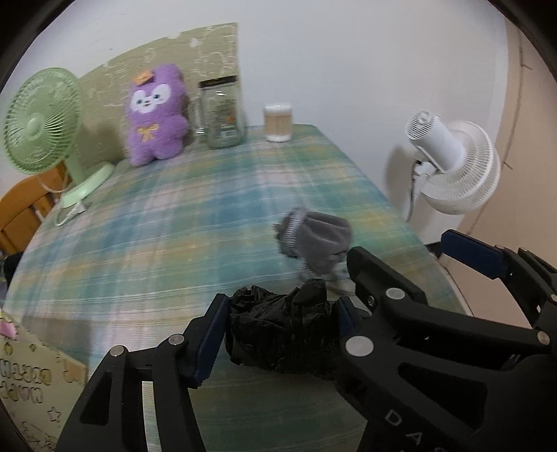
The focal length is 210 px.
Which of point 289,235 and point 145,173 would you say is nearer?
point 289,235

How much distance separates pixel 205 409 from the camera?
0.329ft

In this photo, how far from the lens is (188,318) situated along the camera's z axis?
147 millimetres

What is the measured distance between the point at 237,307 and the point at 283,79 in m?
0.490

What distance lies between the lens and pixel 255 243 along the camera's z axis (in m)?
0.198

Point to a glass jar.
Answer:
[222, 111]

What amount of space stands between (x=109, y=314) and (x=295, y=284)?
17.4 centimetres

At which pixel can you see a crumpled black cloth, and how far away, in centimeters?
(284, 333), 9.9 centimeters

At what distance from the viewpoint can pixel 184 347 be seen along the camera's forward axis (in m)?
0.067

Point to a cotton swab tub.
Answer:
(277, 122)

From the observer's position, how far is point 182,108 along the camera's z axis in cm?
34.7

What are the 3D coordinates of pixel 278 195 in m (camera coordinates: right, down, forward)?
(-0.003, -0.057, 0.250)

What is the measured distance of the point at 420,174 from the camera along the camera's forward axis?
0.444 meters

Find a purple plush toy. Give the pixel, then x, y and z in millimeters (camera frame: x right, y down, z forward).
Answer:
(155, 115), at (-240, -246, 303)

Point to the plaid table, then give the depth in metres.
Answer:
(156, 243), 0.203 metres

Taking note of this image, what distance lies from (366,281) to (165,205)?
25.7cm

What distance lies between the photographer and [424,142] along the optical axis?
0.364 metres

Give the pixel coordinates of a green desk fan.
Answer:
(41, 125)

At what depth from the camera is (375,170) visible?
1.985 feet

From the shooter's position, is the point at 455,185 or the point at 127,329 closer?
the point at 127,329

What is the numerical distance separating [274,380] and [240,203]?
18.8 centimetres

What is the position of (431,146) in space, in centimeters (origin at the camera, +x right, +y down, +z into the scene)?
(34.6, -22.3, 36.6)

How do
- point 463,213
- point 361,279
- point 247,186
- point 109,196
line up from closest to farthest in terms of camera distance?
point 361,279 → point 247,186 → point 109,196 → point 463,213
